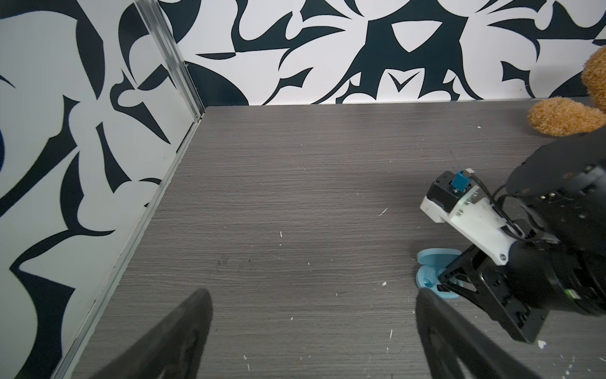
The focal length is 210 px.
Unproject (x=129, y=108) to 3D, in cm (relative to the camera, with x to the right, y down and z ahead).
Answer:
(-35.9, -13.8, 42.3)

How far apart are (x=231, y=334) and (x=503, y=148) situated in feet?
2.071

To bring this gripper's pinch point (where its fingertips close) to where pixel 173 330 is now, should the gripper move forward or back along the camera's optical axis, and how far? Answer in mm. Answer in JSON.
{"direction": "back", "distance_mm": 23}

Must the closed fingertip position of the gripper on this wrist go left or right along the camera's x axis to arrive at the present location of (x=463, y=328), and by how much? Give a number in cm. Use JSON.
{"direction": "right", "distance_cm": 5.0}

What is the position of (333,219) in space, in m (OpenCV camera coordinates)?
(0.044, 0.062, 0.379)

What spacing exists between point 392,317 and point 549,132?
0.546m

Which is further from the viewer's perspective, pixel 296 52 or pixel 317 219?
pixel 296 52

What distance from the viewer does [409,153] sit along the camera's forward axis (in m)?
0.478

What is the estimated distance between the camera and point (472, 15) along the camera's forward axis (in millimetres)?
491

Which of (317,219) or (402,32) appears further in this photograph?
(402,32)

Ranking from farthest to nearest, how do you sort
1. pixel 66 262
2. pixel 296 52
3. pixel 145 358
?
pixel 296 52 > pixel 66 262 > pixel 145 358

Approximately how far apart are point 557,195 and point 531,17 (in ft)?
2.103

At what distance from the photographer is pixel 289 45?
52.9cm

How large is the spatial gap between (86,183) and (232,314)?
12.24 inches

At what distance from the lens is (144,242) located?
361mm

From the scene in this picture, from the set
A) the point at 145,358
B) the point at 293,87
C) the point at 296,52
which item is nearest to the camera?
the point at 145,358

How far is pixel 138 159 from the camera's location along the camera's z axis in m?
0.443

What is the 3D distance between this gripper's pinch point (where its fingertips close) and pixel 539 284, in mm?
208

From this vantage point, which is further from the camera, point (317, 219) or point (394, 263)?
point (317, 219)

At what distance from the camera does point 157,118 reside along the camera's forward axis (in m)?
0.496

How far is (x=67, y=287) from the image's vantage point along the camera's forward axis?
31.7cm

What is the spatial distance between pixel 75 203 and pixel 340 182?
441 mm

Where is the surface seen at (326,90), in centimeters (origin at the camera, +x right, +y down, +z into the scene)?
(5.2, -24.6, 60.9)

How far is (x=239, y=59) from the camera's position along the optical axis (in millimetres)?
550

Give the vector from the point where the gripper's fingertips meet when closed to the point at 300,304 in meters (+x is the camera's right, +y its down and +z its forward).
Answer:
(-0.012, 0.111, 0.202)

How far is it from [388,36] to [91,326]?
75.9 cm

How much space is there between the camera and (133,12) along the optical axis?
43.4 centimetres
